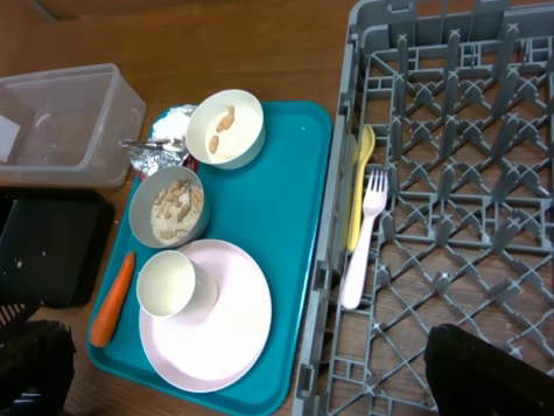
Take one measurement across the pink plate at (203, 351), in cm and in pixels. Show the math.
Real span: about 18.5 cm
Edge pixels: (169, 382), (248, 254)
Span in pixels = sqrt((248 - 169)^2 + (382 - 254)^2) = 150 px
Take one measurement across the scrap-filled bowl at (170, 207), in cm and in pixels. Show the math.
Real span: about 11.3 cm
Edge pixels: (130, 221), (204, 195)
Span in pixels = sqrt((204 - 130)^2 + (221 - 195)^2) = 78 px
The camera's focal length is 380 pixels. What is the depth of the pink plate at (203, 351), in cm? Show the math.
Depth = focal length * real span / span in pixels = 380 * 18.5 / 150 = 46.9 cm
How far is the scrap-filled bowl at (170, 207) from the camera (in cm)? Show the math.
Depth = focal length * real span / span in pixels = 380 * 11.3 / 78 = 55.1 cm
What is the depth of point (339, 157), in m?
0.40
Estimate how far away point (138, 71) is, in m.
0.72
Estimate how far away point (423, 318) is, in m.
0.40
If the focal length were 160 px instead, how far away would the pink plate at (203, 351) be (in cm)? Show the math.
Depth = focal length * real span / span in pixels = 160 * 18.5 / 150 = 19.7 cm
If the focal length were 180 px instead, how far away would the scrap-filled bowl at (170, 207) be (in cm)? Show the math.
Depth = focal length * real span / span in pixels = 180 * 11.3 / 78 = 26.1 cm
